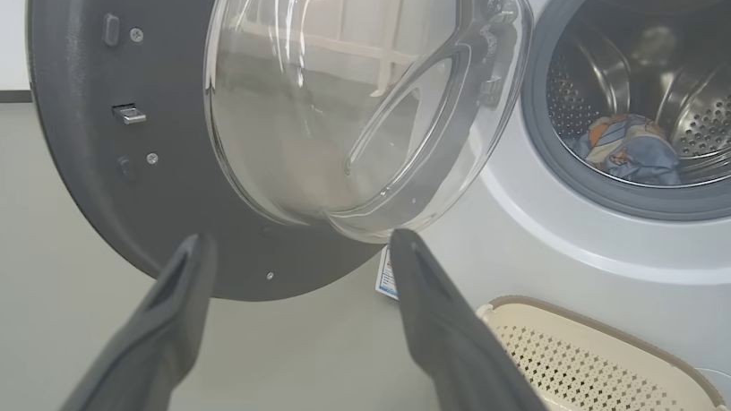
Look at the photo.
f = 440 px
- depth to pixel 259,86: 27.0 centimetres
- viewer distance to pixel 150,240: 28.8 centimetres
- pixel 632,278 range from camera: 59.1 centimetres
